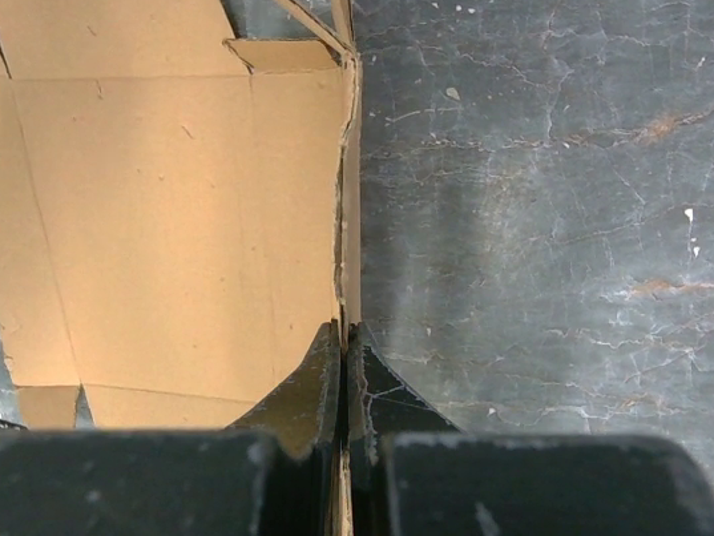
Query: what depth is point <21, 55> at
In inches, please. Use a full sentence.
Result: In camera coordinates, point <21, 55> has a depth of 14.0 in.
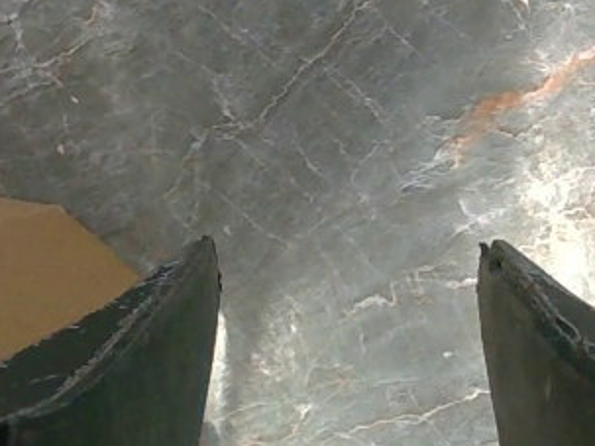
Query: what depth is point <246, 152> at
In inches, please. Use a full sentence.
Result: In camera coordinates, point <246, 152> has a depth of 8.7 in.
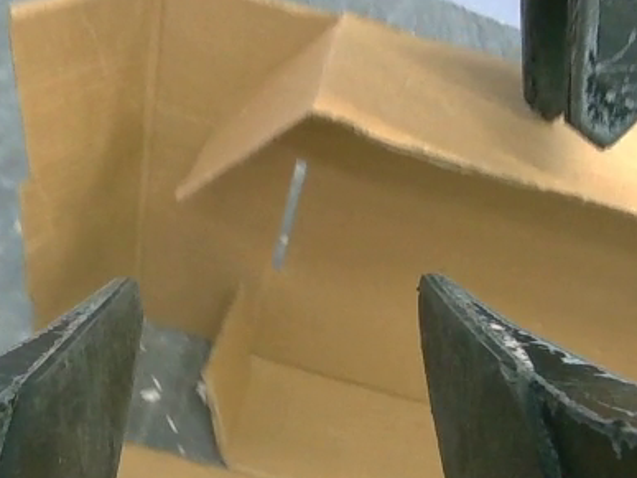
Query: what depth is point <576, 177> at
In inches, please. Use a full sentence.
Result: In camera coordinates, point <576, 177> has a depth of 7.0 in.
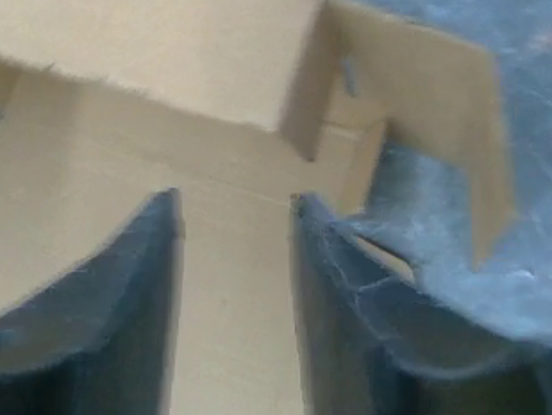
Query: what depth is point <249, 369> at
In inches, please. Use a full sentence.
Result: In camera coordinates, point <249, 369> has a depth of 16.9 in.
